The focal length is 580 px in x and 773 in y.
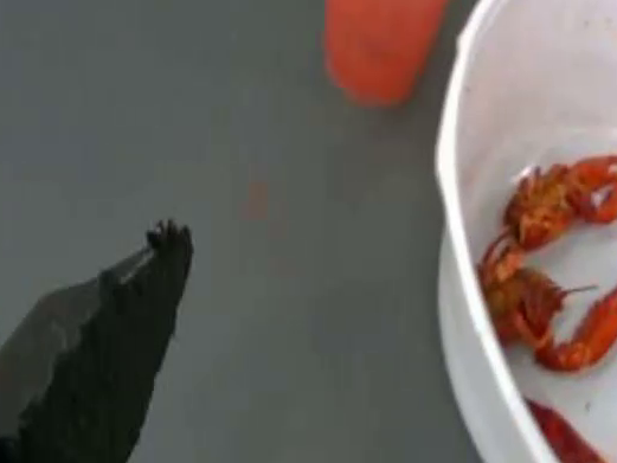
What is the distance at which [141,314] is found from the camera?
107 mm

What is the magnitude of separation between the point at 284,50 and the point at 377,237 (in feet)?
0.33

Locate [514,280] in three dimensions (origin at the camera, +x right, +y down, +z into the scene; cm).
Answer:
(9.7, 1.7, 26.0)

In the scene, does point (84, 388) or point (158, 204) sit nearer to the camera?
point (84, 388)

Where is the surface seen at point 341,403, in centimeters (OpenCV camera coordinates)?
(1.6, 6.0, 26.5)

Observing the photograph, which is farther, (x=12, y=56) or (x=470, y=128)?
(x=12, y=56)

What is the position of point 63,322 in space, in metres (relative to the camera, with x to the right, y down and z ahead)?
(-0.037, 0.011, 0.093)

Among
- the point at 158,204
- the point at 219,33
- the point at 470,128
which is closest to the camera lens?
the point at 470,128

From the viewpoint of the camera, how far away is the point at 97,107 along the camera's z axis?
1.028 feet

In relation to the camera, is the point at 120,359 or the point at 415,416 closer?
the point at 120,359

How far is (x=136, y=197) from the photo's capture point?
0.973ft

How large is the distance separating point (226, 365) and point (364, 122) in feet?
0.40

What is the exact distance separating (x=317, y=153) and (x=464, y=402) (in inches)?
4.90

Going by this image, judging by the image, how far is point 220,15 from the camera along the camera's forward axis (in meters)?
0.34

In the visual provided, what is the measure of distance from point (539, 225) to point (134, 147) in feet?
0.68

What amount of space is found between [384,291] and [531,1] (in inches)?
4.87

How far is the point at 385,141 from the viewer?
313mm

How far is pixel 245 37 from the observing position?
0.33m

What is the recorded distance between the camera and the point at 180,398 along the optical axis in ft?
0.86

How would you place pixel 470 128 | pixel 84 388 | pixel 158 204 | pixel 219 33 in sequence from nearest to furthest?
pixel 84 388 → pixel 470 128 → pixel 158 204 → pixel 219 33

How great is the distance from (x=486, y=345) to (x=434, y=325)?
96 millimetres

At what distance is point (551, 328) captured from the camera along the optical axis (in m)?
0.26

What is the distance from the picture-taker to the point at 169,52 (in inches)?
12.86
